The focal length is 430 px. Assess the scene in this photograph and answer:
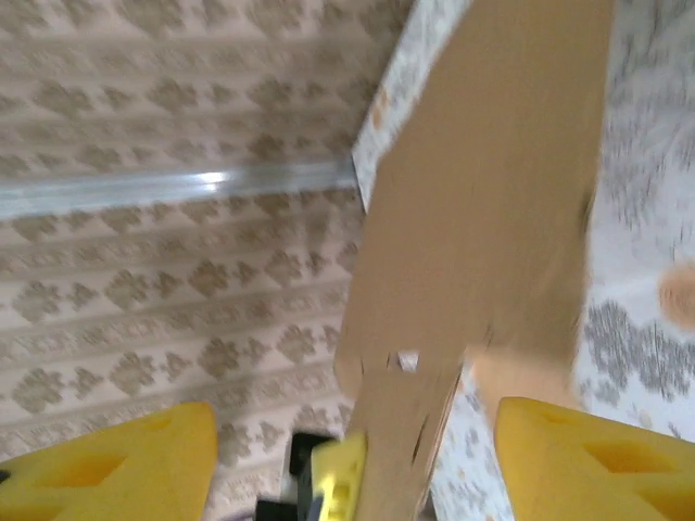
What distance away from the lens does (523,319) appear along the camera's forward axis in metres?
0.153

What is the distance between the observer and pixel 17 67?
1.598 ft

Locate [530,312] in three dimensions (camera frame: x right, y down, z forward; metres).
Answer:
(0.064, 0.019, 0.152)

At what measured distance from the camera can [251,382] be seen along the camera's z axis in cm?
72.0

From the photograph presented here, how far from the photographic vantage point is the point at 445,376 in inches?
7.12

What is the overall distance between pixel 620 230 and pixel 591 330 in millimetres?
79

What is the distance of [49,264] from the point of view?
2.312ft

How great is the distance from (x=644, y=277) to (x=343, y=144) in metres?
0.619

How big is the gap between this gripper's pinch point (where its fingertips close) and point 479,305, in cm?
10.5

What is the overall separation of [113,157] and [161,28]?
28.9 cm

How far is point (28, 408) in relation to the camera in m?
0.642

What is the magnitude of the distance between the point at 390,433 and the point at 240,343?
0.563 metres

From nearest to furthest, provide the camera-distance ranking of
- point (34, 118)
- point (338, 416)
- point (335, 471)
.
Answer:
point (335, 471) < point (34, 118) < point (338, 416)

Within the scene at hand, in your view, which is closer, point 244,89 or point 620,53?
point 620,53

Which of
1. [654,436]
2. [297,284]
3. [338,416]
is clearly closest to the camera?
[654,436]

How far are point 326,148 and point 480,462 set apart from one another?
57.8cm

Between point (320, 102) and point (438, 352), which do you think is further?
point (320, 102)

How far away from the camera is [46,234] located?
0.716 m

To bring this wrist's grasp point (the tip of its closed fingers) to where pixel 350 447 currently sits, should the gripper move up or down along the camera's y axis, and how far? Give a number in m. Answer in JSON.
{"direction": "down", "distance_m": 0.073}

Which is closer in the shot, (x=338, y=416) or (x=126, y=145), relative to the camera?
(x=126, y=145)

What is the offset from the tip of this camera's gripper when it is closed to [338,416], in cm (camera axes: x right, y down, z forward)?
(-2.3, 23.5, 63.9)

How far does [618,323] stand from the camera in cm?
28.7

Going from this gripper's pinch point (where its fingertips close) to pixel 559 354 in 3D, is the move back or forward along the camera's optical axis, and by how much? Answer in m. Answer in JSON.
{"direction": "forward", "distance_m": 0.043}

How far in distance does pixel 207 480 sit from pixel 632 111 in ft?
0.972

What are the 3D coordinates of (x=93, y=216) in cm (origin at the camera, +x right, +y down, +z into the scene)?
(-45.3, -7.7, 74.2)

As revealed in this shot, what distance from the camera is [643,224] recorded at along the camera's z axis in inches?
10.23

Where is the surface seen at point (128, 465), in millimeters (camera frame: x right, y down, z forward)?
(-35, 33, 67)
